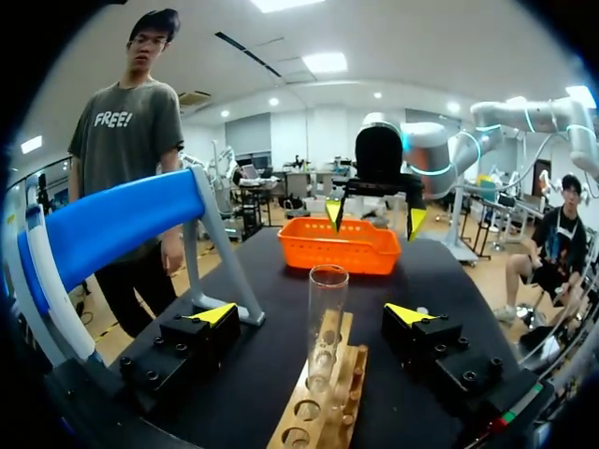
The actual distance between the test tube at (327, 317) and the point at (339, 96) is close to 483 centimeters.
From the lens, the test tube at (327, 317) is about 10 centimeters away.
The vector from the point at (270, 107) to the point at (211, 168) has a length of 271 centimeters.
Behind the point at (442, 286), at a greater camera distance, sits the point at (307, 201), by 327 centimeters.
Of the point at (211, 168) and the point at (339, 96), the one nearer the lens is the point at (211, 168).
